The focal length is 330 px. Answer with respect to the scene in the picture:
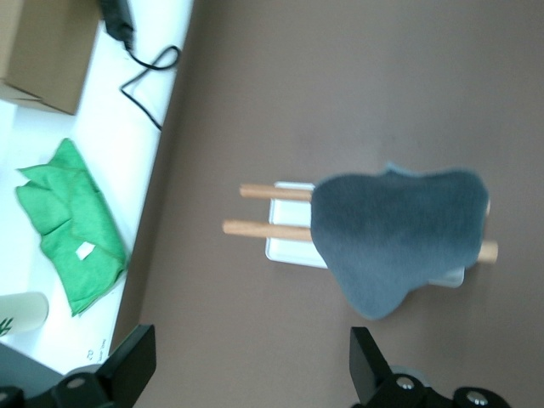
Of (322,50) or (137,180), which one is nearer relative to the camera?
(322,50)

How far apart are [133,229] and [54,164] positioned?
221 millimetres

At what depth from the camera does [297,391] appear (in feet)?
1.335

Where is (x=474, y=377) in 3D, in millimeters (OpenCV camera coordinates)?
(213, 181, 347)

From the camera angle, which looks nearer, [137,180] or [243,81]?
[243,81]

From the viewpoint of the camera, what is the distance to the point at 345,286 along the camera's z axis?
0.302 metres

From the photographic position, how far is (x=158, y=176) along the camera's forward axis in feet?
1.719

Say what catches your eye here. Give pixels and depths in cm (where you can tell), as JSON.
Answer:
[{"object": "cardboard box", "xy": [38, 51], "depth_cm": 52.9}, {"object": "black cable", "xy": [151, 65]}, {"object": "towel", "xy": [399, 234], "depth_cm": 26.6}, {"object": "folded green cloth", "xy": [73, 226], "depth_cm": 56.5}]

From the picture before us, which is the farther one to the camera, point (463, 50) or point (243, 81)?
point (243, 81)

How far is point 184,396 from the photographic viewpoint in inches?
18.06

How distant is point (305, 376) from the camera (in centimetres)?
40.6

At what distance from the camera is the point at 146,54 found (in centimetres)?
56.8

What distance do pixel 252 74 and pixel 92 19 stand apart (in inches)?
13.85

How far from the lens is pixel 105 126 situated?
57.8 centimetres

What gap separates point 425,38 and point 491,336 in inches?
14.09

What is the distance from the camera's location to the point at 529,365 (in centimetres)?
33.3

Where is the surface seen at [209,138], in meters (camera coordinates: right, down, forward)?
(-0.099, -0.104, 0.500)

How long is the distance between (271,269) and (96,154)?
1.255 ft
